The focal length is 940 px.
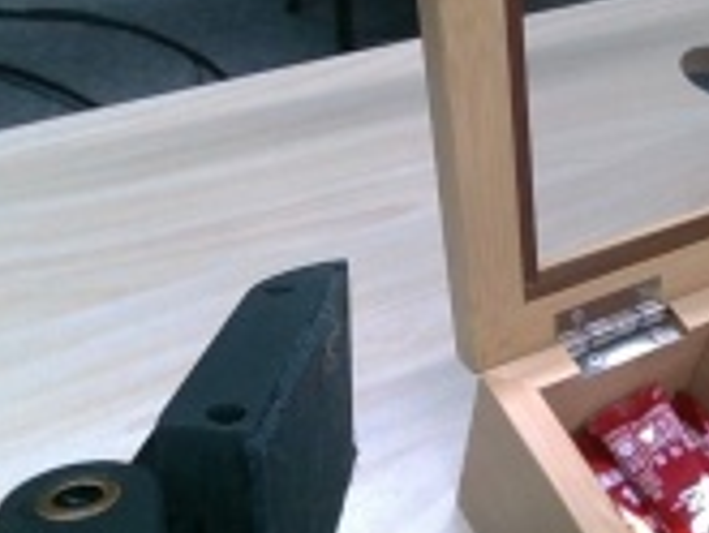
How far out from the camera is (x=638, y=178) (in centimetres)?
26.8

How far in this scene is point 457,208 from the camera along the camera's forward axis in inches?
9.60

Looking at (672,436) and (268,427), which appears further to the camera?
(672,436)

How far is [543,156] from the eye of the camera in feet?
0.826

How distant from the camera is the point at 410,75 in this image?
48.2 centimetres

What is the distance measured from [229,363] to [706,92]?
0.737 feet

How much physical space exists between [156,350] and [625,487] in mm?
182

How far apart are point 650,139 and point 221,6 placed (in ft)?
4.827

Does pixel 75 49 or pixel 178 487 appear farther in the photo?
pixel 75 49

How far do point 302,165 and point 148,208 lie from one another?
70mm

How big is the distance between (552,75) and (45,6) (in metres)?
1.541

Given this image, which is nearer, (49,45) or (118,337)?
(118,337)

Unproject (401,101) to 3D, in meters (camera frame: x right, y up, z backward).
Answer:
(0.025, 0.082, -0.467)

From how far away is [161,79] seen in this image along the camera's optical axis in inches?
59.28

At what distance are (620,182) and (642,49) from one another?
3.8 cm

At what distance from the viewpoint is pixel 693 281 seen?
0.282m

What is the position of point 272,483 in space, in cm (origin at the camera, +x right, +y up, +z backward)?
(-0.6, -1.7, -7.6)

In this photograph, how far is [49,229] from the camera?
1.323ft

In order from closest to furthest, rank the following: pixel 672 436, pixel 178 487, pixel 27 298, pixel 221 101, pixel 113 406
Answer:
pixel 178 487 < pixel 672 436 < pixel 113 406 < pixel 27 298 < pixel 221 101

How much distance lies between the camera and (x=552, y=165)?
254 millimetres

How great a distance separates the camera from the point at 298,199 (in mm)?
417

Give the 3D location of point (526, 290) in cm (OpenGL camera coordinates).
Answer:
(4.9, -0.7, -26.0)

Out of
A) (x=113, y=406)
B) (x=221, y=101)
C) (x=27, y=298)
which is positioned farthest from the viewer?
(x=221, y=101)
